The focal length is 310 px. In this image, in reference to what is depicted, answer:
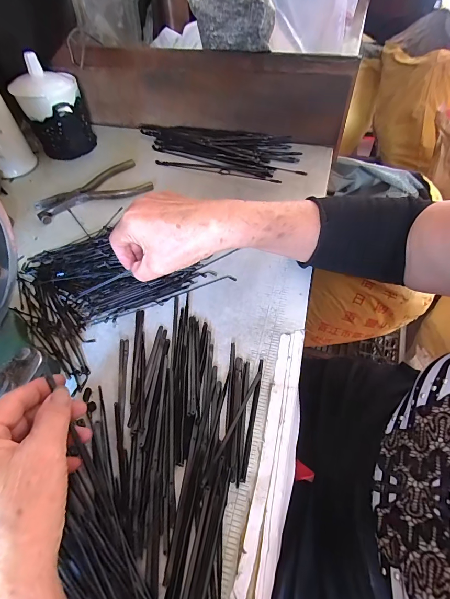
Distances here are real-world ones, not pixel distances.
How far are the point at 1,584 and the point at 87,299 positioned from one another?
24.1cm

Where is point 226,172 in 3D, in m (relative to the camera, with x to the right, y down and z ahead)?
(0.002, -0.190, 0.463)

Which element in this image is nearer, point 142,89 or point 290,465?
point 290,465

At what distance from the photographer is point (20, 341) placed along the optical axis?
288 mm

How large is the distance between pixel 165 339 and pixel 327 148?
41.0 cm

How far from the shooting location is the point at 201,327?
0.309m

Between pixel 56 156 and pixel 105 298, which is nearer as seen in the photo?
pixel 105 298

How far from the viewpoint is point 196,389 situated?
26.9 centimetres

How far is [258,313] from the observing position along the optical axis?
1.044 feet

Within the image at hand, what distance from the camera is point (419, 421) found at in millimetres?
232

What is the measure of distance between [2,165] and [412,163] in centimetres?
139.3

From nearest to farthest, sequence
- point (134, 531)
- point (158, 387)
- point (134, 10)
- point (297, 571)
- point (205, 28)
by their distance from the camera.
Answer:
point (134, 531) < point (158, 387) < point (297, 571) < point (205, 28) < point (134, 10)

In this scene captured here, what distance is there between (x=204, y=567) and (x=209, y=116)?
57.4cm

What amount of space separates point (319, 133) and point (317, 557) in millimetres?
556

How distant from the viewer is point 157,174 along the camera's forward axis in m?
0.474

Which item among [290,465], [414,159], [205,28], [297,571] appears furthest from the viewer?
[414,159]

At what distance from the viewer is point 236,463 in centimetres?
23.5

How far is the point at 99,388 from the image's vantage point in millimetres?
277

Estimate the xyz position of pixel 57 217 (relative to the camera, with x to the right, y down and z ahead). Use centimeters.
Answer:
(-22.8, -11.1, 42.1)

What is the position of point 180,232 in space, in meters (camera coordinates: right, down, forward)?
(-0.038, -0.058, 0.267)

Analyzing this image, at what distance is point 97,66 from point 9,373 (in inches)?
20.11

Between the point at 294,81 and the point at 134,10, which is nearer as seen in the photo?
the point at 294,81

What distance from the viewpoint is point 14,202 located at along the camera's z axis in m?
0.448
